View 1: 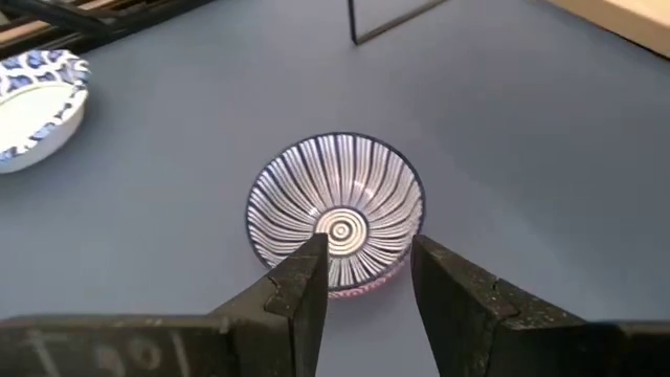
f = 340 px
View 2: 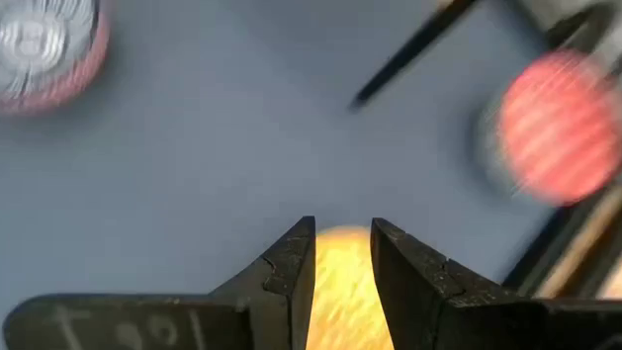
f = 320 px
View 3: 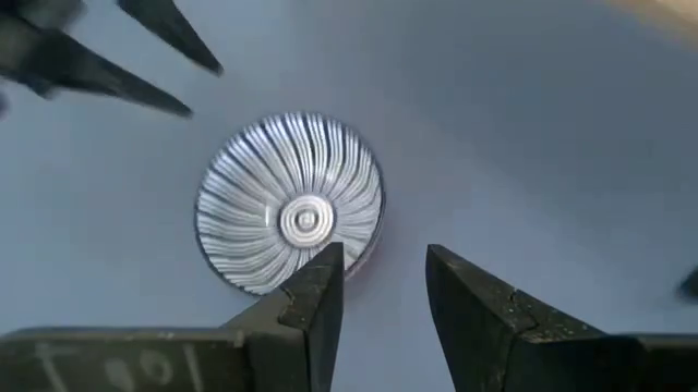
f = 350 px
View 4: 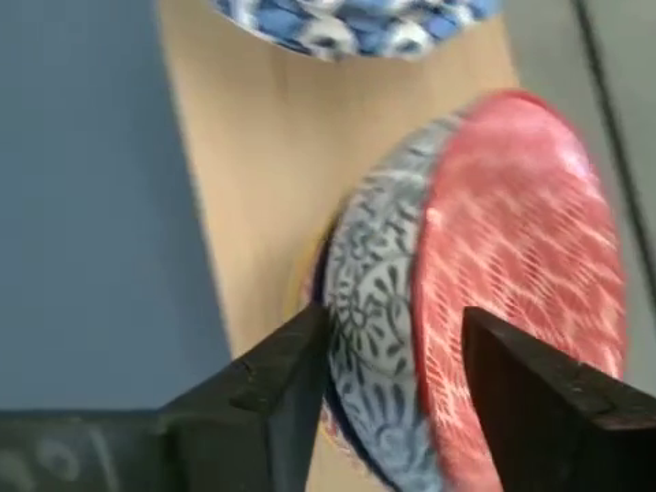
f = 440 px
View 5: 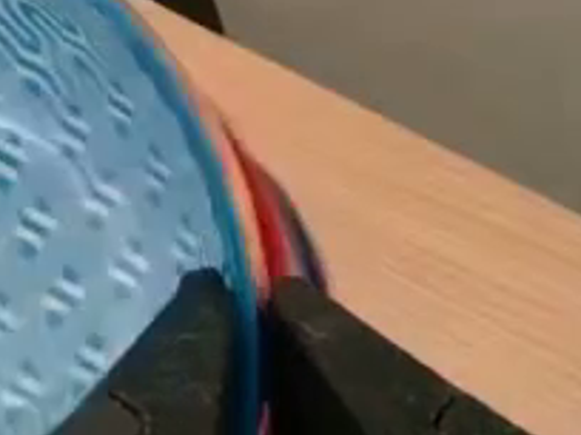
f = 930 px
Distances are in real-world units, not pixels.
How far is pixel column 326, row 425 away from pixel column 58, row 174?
That's roughly 72 millimetres.
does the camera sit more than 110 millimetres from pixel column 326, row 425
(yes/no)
no
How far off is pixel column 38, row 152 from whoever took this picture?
Around 134 millimetres.
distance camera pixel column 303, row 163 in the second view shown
That's 245 millimetres.
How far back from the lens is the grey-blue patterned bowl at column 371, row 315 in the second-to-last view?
I'd estimate 99 millimetres.
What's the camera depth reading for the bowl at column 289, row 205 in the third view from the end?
That's 256 millimetres.
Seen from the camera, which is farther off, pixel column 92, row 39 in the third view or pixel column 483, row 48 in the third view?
Pixel column 92, row 39 in the third view is deeper.
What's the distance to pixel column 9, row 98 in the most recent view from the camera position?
133 millimetres from the camera.
